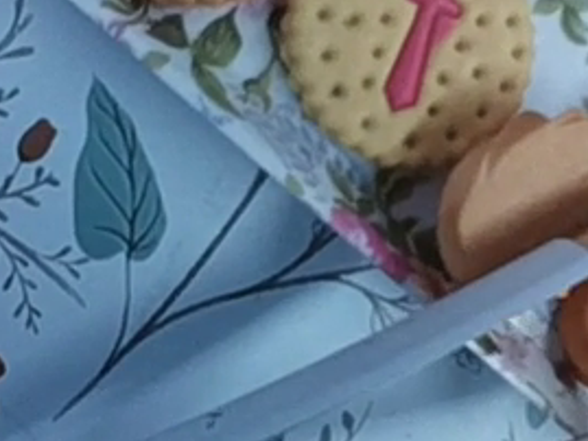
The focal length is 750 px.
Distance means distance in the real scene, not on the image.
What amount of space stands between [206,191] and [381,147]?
3.3 cm

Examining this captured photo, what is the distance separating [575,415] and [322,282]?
0.201ft

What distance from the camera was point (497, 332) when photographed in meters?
0.141

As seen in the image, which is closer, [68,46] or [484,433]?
[68,46]

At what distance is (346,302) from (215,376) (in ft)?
0.096

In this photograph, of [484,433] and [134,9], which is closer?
[134,9]

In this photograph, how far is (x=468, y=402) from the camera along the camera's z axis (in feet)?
0.501

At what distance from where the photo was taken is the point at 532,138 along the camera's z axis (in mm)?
120

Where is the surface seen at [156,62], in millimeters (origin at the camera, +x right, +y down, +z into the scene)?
(-22, -25, 115)

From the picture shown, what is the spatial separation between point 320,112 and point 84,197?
0.149 ft

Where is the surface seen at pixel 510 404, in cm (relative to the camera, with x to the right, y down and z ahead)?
(4.7, 4.0, 15.5)

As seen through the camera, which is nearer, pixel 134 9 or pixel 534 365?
pixel 134 9

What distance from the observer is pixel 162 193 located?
0.135 meters

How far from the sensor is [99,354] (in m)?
0.136

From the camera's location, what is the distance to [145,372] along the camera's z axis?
138 millimetres

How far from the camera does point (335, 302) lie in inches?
5.66

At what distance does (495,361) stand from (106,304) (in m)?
0.073

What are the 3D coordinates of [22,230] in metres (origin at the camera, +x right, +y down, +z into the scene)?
(-0.050, 0.002, 0.130)

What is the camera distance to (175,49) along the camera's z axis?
0.397ft

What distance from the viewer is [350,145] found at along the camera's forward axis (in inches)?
5.19
